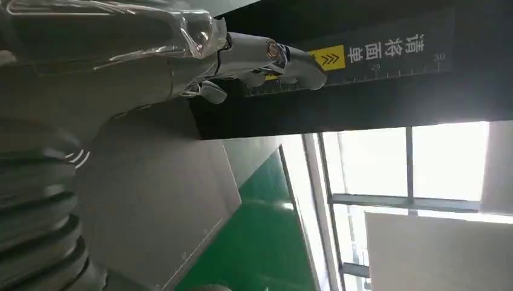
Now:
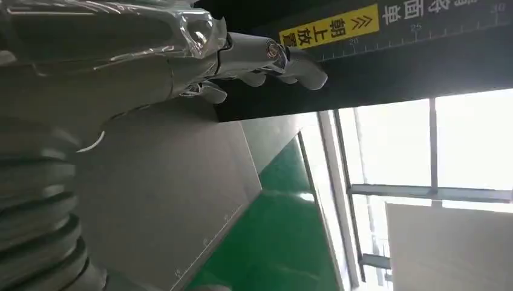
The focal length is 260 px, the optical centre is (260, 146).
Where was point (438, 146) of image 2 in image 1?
[414, 158]
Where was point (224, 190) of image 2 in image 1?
[206, 204]
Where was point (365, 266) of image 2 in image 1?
[345, 275]
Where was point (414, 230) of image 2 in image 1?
[392, 238]
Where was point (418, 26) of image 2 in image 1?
[378, 66]
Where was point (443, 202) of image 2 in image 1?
[419, 211]
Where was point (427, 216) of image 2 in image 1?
[404, 225]
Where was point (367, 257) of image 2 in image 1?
[347, 266]
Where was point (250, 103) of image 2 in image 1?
[232, 123]
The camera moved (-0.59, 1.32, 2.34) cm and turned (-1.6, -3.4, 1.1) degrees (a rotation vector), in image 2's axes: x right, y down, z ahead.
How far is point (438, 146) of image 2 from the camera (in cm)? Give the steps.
Match in image 1: (414, 158)
Lens distortion: small
Corrected for the turn = (414, 158) rotated by (1.6, 3.4, -1.1) degrees = (436, 148)
Disparity in x = 436 - 438 = -2 px, too small to triangulate
Estimated depth: about 188.3 cm
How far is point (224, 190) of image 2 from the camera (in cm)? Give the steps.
Match in image 1: (206, 204)
Lens distortion: small
Corrected for the turn = (206, 204) rotated by (1.6, 3.4, -1.1) degrees = (223, 197)
Disparity in y = 197 - 190 = 7 px, too small to triangulate
Estimated depth: about 37.0 cm
